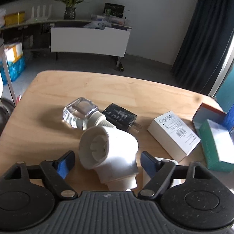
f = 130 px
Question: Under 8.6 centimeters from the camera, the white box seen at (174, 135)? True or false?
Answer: False.

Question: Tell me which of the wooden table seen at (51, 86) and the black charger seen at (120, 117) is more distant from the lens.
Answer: The wooden table.

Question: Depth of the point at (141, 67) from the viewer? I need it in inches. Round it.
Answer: About 54 inches.

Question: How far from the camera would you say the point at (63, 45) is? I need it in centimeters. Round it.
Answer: About 85 centimeters.

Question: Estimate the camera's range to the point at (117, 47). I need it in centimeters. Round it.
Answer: About 94 centimeters.

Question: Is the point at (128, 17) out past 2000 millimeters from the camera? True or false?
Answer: False.

